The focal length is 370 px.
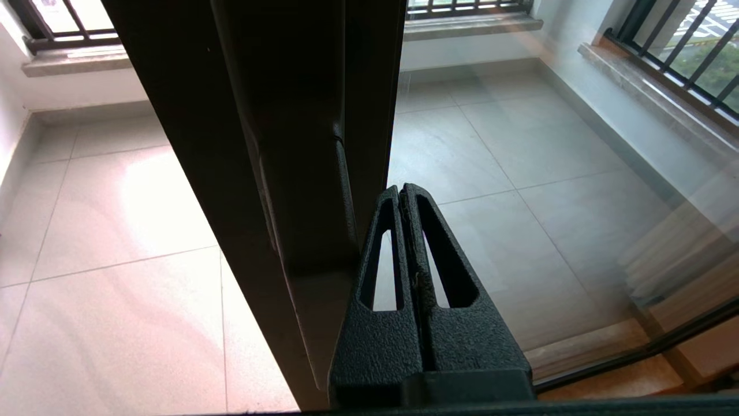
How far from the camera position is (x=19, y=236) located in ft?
4.21

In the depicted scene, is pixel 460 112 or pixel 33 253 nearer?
pixel 33 253

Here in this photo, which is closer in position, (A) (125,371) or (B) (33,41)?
(A) (125,371)

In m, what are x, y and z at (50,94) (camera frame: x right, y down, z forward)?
(-1.415, -0.518, 1.629)

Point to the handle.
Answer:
[346,190]

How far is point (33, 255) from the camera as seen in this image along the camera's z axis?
1241 mm

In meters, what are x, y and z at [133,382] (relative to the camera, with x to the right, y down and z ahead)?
(-0.673, 0.490, 1.047)

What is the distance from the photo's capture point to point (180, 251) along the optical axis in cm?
130.3

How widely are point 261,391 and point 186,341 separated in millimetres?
282

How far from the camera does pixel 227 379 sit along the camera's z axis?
106.7 centimetres

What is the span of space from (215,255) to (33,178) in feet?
2.72

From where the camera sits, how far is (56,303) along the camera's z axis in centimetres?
115.3

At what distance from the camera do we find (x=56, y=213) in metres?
1.34

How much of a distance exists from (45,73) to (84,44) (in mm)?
222

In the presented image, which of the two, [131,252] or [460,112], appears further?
[460,112]

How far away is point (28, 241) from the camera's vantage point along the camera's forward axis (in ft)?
4.17

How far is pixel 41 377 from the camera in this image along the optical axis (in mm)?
1032

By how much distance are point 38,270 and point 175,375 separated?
0.61 metres
